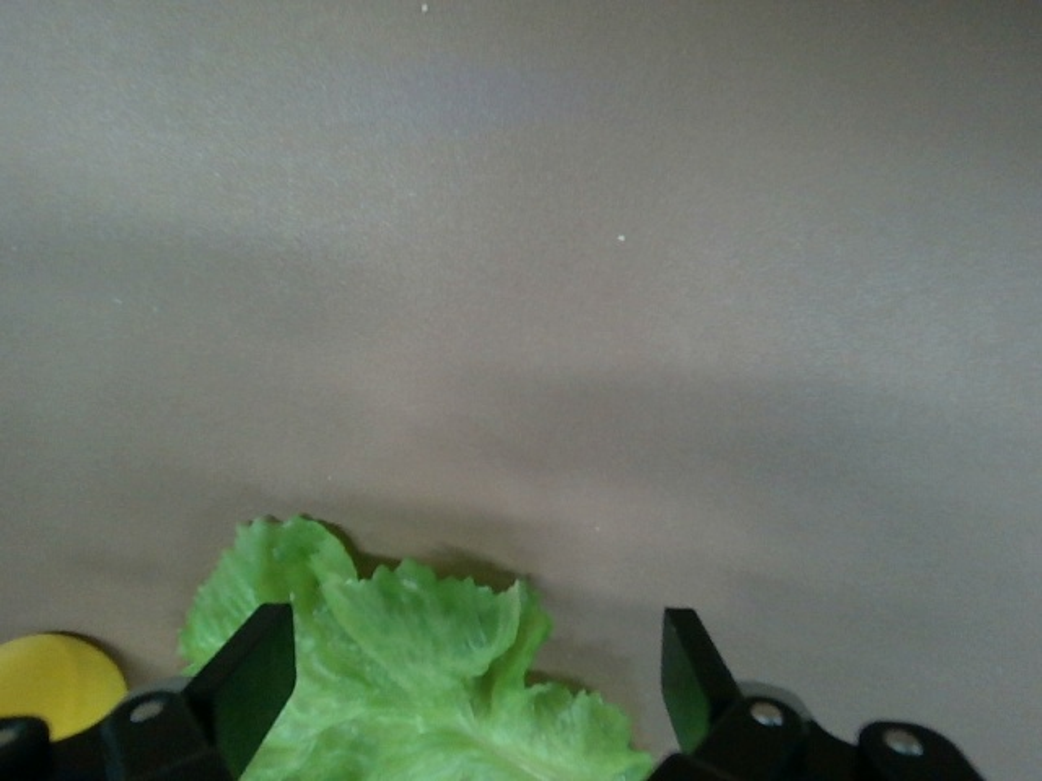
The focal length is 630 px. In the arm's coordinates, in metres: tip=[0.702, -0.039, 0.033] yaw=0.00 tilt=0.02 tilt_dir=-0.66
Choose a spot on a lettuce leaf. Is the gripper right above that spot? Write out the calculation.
Lettuce leaf: at (414, 658)
Going straight down, the gripper lands at: (486, 594)
Offset right in the picture ≈ -0.021 m
Offset up in the picture ≈ -0.016 m
Picture right, in the arm's axes = (cos(yaw), sin(yaw)) = (cos(0.00), sin(0.00)) = (1.000, 0.000)
Picture up, in the arm's axes = (-sin(yaw), cos(yaw)) = (0.000, 1.000)
Move = offset right × picture right + offset up × picture up = -0.021 × (1.000, 0.000) + (-0.016) × (0.000, 1.000) = (-0.021, -0.016) m
Target = tip + move = (0.702, -0.039) + (-0.021, -0.016) = (0.681, -0.055) m
Length of the move = √((-0.021)² + (-0.016)²) = 0.026 m
Lined up (within 0.02 m)? 0.026 ≥ 0.02, so no
